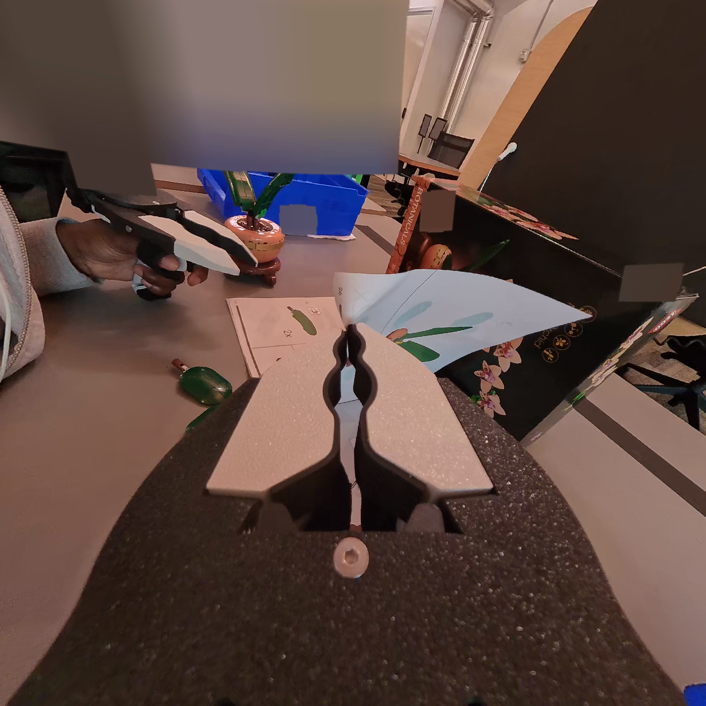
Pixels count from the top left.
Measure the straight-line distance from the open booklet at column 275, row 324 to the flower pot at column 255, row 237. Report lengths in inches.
Somewhere around 4.7 inches.

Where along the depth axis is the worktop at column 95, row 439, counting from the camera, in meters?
Maybe 0.216 meters.

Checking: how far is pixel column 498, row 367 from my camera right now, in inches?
That's 11.1 inches.

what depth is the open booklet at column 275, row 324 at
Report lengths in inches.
It's roughly 14.6 inches from the lens.

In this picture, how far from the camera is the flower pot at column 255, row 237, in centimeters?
I'd say 38.7 centimeters.

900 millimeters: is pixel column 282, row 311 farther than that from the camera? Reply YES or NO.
NO

